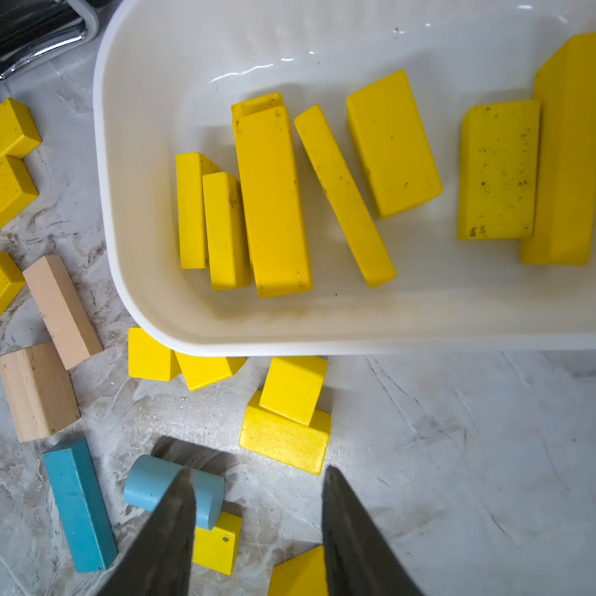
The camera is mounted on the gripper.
Operator: In which lateral direction, left or right, does the white plastic tub near (119, 217) sit relative to the gripper?
Robot: The white plastic tub near (119, 217)? left.
Operator: Guess how far the white plastic tub near (119, 217) is from the lens. (Unit: inches)
Robot: Approximately 6.5 inches.
Operator: In the gripper frame, how far must I translate up or down so I'm aligned with the white plastic tub near (119, 217), in inches?
Robot: That's 1.8 inches up, gripper frame.
